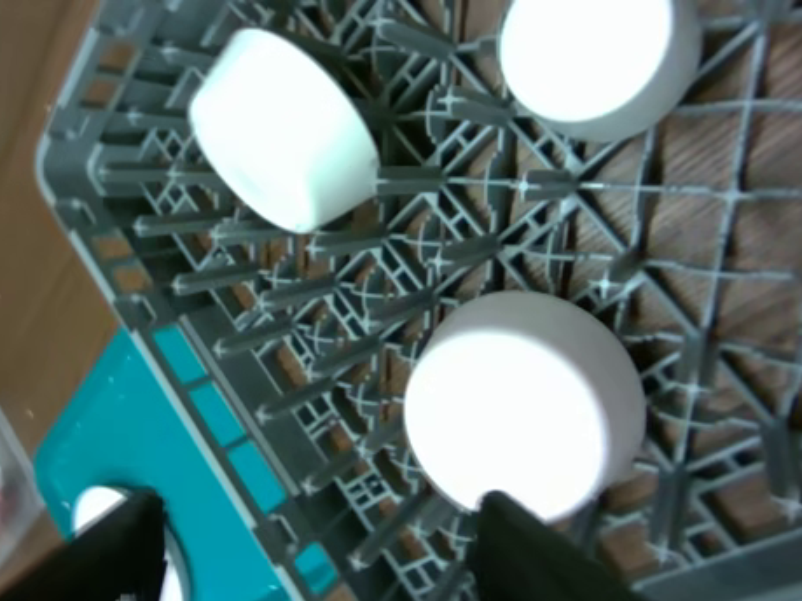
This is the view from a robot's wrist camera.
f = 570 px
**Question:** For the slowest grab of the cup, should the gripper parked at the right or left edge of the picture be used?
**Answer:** left

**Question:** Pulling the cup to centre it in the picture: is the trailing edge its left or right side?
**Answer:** right

